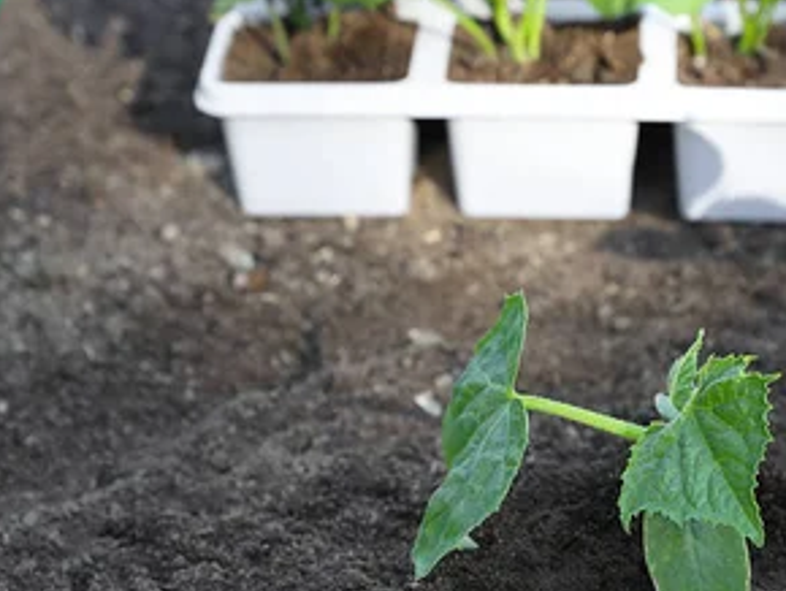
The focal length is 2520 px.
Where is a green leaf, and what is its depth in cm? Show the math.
Location: (478, 440)
Opposite edges: (424, 576), (521, 296)
Size in pixels = √((521 − 424)² + (576 − 296)²) = 296 px
True size ≈ 8.0 cm
Depth = focal length × true size ÷ size in pixels = 2520 × 8.0 ÷ 296 = 68.1 cm
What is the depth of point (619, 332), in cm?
86.7
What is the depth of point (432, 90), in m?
0.87
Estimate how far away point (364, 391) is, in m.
0.83
